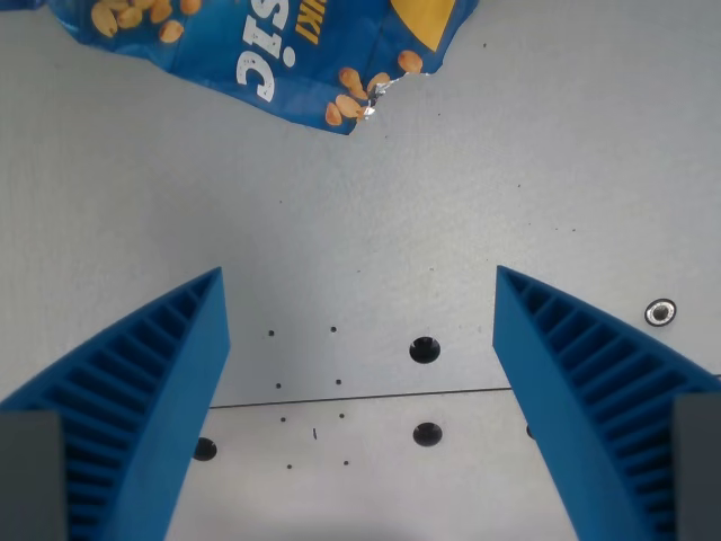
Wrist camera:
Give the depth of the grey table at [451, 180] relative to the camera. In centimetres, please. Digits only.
35.4
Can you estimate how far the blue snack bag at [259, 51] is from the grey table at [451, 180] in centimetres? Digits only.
11.5
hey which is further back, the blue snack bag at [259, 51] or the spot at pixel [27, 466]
blue snack bag at [259, 51]
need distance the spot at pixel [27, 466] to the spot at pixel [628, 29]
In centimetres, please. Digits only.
32.1
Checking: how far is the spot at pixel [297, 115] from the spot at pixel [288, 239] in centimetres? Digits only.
7.5
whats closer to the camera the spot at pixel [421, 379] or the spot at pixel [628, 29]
spot at pixel [628, 29]
